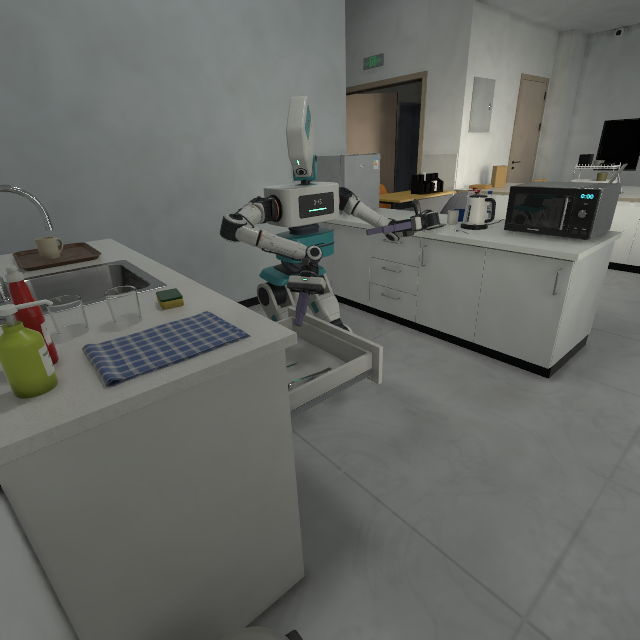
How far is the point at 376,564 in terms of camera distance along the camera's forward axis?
1.333 meters

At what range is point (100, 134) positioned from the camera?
2506 millimetres

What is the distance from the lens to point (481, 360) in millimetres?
2565

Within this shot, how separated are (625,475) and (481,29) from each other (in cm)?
529.9

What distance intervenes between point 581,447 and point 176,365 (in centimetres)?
189.2

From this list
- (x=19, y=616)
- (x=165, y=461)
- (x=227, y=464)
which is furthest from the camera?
(x=227, y=464)

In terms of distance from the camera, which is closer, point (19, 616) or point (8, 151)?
point (19, 616)

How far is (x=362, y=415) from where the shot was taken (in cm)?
208.4

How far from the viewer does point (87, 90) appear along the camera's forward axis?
7.869 feet

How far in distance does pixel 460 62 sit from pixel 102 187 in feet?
14.954

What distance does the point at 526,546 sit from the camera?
137.1 cm

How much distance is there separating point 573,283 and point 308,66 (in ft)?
9.165

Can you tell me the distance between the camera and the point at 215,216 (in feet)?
10.413

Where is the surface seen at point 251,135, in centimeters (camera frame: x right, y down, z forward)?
(-57.0, -153.4, 317.7)

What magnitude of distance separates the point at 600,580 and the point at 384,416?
1.049 metres

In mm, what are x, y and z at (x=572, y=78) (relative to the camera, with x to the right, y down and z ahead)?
(4118, -3939, 6232)

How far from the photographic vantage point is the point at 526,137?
620.4cm

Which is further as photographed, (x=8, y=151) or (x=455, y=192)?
(x=455, y=192)

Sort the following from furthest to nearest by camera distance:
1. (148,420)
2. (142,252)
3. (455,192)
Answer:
(455,192) → (142,252) → (148,420)

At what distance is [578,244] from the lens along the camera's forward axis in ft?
7.050

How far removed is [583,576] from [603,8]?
6752 millimetres

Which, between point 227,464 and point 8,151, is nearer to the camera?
point 227,464

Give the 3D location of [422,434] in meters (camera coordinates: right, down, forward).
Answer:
(0.517, 0.578, 1.928)
